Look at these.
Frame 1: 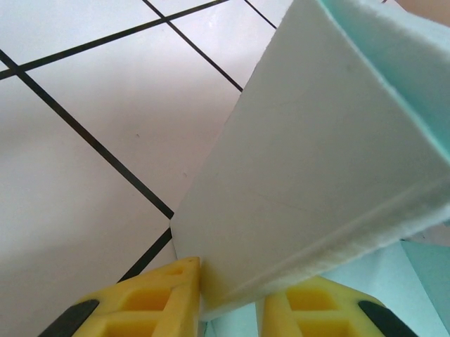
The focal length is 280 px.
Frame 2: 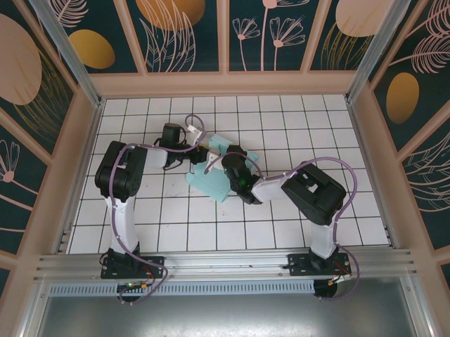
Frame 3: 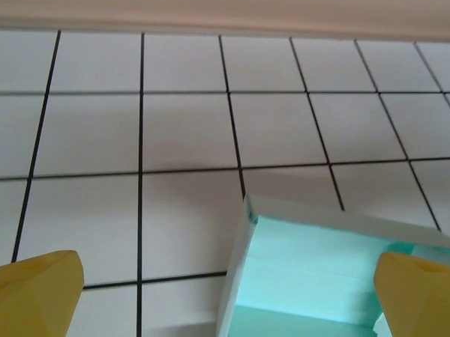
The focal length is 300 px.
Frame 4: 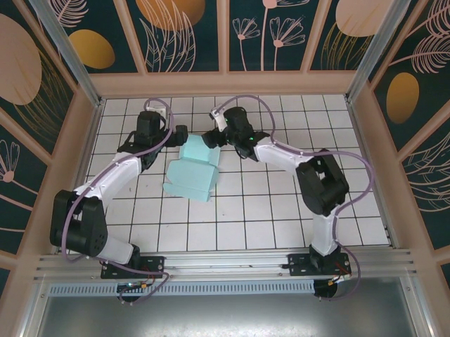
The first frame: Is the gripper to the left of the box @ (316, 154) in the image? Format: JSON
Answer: {"value": true}
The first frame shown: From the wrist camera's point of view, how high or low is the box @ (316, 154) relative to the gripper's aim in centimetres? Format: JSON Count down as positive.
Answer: {"down_cm": -5.2}
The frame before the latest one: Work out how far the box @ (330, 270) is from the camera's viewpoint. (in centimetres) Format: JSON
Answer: {"value_cm": 23.5}
